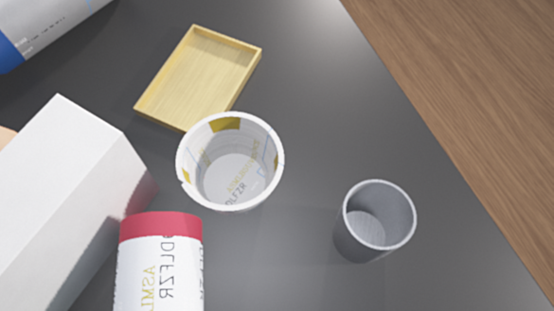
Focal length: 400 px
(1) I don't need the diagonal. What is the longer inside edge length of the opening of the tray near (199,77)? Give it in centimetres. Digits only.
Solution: 9.4
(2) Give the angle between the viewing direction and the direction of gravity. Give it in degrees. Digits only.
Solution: 25
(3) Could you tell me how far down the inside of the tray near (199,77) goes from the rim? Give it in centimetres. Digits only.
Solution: 0.8
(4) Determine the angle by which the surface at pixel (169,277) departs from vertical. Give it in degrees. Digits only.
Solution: 66
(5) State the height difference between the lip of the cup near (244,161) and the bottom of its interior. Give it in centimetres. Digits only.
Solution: 4.2
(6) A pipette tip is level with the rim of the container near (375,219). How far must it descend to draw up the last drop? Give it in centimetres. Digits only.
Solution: 5.3
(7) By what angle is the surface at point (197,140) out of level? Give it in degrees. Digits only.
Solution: 79
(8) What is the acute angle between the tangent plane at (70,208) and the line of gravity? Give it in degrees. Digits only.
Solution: 0
